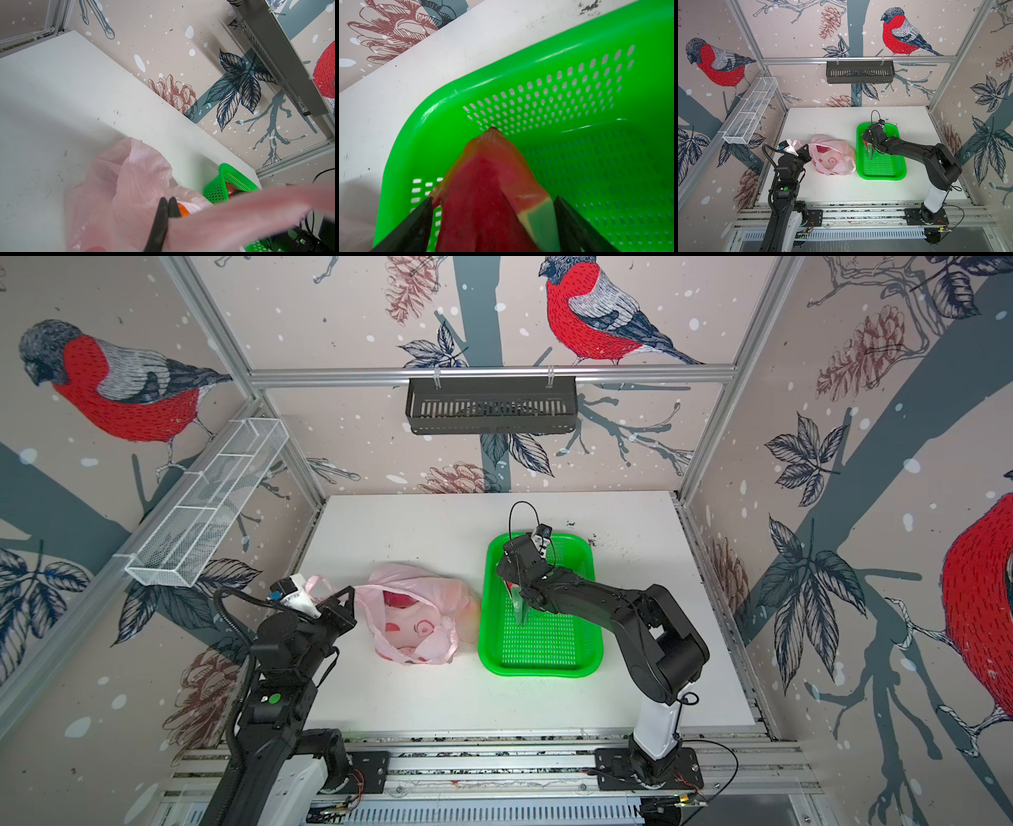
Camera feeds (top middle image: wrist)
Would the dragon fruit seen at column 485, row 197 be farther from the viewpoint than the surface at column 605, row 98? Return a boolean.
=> False
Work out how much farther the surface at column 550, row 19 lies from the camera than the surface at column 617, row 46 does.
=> 129 mm, approximately.
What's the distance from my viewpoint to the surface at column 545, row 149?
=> Estimated at 170 mm.
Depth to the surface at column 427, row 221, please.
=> Roughly 83 mm.
